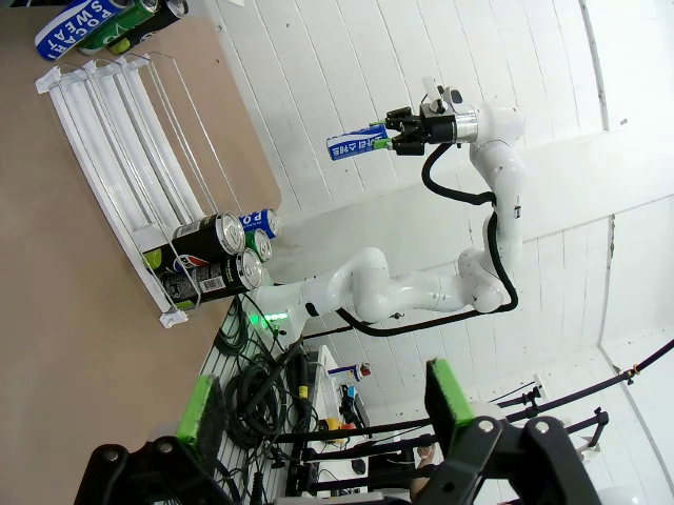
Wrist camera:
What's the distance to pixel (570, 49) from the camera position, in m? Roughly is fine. 1.58 meters.
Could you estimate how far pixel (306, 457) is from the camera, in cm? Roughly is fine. The camera is 99 centimeters from pixel (306, 457).
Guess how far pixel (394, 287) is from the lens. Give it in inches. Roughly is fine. Looks like 39 inches.
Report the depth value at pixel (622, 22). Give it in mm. Approximately 1426 millimeters.
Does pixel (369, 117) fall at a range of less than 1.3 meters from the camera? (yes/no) no
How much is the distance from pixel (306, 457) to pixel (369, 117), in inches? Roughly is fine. I get 63 inches.
